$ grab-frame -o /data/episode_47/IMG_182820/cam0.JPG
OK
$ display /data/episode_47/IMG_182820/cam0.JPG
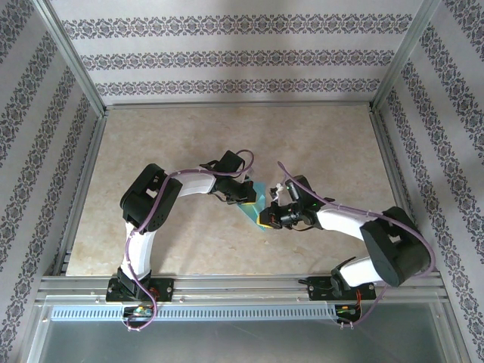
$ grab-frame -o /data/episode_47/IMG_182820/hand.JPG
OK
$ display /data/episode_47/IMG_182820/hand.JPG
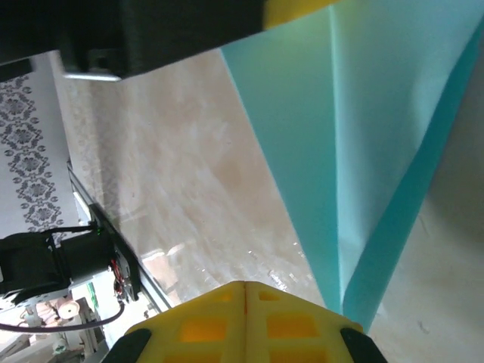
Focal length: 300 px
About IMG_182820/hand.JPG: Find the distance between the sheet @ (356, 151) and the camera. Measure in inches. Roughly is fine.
About 4 inches.
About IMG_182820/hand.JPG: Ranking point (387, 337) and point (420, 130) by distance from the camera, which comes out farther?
Point (387, 337) is deeper.
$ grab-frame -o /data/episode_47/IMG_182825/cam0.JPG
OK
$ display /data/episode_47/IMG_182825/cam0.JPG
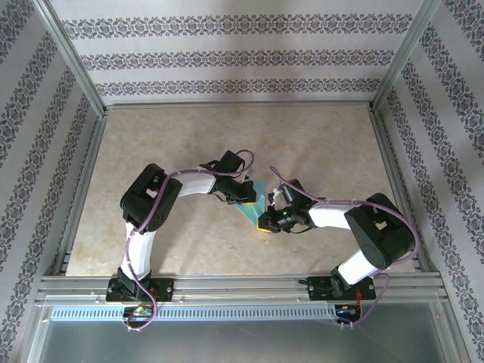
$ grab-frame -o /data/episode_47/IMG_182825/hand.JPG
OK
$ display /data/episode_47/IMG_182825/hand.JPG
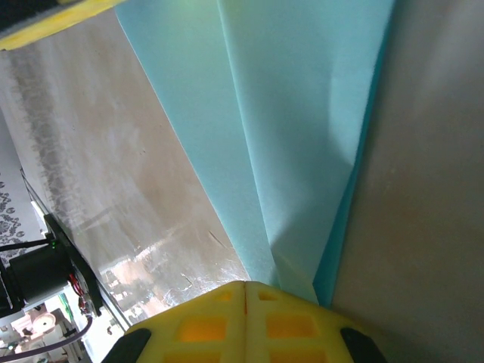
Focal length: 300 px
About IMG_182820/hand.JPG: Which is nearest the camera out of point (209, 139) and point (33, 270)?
Point (209, 139) is nearer.
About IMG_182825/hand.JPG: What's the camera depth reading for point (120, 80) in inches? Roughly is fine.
Depth: 5 inches.
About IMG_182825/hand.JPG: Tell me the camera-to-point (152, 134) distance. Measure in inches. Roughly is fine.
The depth is 5 inches.
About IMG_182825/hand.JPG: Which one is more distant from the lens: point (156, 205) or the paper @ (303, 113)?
Point (156, 205) is more distant.
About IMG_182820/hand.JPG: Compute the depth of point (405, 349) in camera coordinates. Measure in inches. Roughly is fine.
4 inches or so.
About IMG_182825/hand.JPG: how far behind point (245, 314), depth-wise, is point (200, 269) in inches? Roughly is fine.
Around 2 inches, I think.
